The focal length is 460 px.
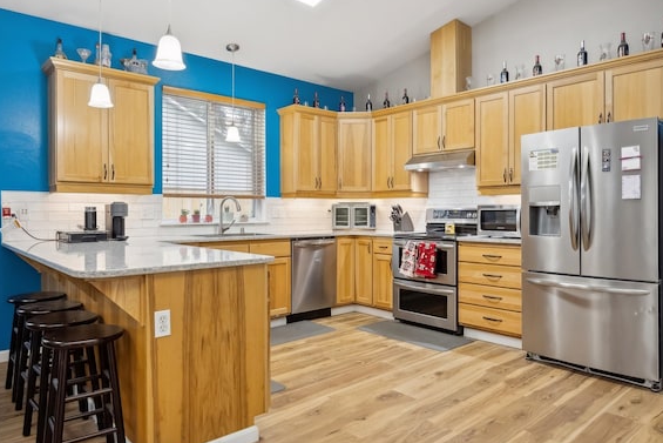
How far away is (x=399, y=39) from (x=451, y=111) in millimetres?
1089

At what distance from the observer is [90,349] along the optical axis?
2351 mm

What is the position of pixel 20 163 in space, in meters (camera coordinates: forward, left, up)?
(3.79, 2.57, 0.48)

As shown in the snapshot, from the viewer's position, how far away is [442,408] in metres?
2.82

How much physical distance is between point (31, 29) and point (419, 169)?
152 inches

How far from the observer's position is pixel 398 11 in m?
4.68

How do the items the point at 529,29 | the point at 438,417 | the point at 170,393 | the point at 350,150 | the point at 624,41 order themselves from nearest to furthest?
the point at 170,393
the point at 438,417
the point at 624,41
the point at 529,29
the point at 350,150

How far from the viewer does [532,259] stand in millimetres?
3627

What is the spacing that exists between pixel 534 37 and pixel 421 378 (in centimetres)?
357

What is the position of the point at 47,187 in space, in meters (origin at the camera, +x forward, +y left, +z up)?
(3.92, 2.43, 0.29)

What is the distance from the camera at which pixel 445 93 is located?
4972mm

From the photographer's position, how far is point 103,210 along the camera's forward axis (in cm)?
421

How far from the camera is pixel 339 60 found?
5.49 meters

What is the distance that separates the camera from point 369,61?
5616 millimetres

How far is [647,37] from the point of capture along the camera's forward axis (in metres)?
3.75

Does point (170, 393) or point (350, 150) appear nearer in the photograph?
point (170, 393)

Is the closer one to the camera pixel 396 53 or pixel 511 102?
pixel 511 102

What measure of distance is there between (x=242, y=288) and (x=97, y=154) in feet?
7.68

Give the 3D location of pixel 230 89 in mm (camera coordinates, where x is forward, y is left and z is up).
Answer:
(5093, 1122, 1461)

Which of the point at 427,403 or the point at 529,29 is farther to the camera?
the point at 529,29

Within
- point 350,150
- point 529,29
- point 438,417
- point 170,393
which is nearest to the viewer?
point 170,393

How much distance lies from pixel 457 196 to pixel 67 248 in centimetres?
380

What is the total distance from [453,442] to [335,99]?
4.74 m
